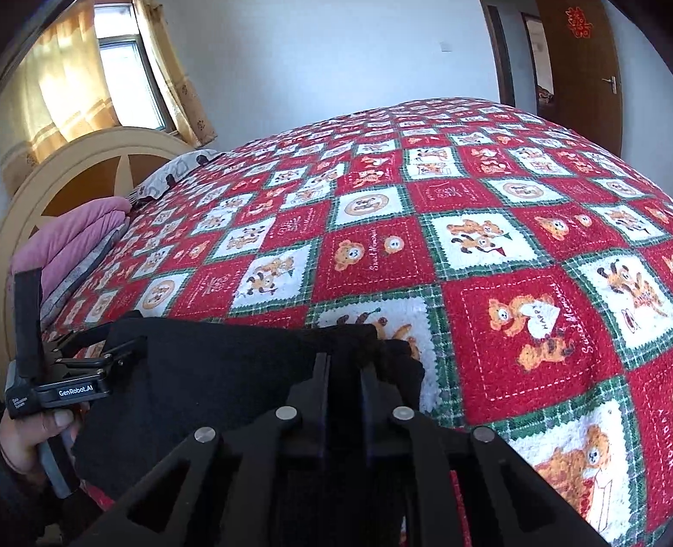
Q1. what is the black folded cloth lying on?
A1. The black cloth is lying on the bed, on top of the bedspread.

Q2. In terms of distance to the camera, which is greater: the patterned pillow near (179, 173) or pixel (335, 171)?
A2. The patterned pillow near (179, 173)

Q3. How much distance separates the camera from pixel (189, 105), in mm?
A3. Approximately 1351 mm

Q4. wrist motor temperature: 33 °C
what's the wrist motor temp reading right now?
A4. The wrist motor temperature is 33 °C.

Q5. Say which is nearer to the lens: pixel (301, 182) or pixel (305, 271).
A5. Pixel (305, 271)

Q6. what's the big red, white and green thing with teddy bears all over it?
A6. It's a patchwork-style bedspread.

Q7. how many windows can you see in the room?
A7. There is one window.

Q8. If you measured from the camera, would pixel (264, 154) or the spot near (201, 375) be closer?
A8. The spot near (201, 375)

